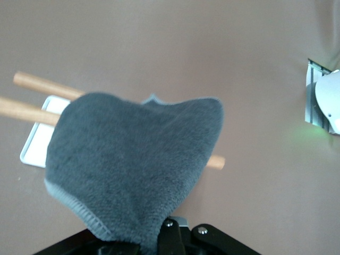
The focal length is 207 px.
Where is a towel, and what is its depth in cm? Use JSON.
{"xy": [133, 159], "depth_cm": 15.6}
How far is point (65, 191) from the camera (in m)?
0.118
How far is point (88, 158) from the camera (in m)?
0.142
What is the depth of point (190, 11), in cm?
47.5
